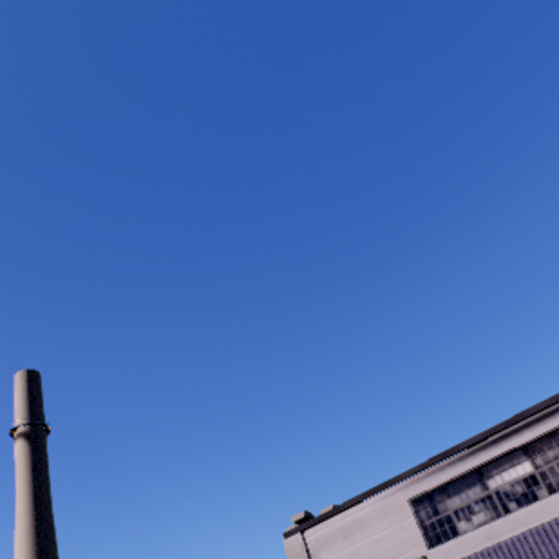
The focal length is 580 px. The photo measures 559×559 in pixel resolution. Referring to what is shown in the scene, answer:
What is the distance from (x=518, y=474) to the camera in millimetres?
14364

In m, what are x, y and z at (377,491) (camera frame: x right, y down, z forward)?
(2.85, 6.27, 15.98)

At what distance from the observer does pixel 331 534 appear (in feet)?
53.3

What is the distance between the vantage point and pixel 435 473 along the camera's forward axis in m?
15.4

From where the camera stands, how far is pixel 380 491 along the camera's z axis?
16.0m

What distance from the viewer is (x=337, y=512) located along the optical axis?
646 inches

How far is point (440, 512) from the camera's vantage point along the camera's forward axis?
49.2 feet

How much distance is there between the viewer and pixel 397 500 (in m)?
15.7

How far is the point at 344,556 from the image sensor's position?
51.6 feet

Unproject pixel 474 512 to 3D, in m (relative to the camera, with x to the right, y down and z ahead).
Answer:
(5.20, 6.30, 14.49)

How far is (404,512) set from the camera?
15.4m
